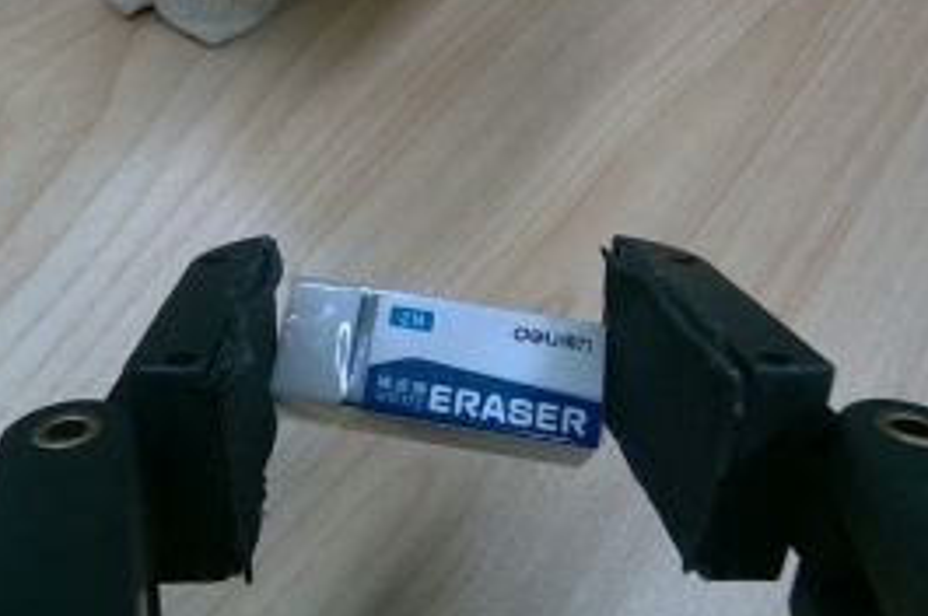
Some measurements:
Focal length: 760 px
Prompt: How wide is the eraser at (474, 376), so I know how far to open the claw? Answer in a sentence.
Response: The breadth of the eraser at (474, 376) is about 1.9 cm.

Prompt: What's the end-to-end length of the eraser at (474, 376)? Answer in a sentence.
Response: End to end, the eraser at (474, 376) spans about 4.4 cm.

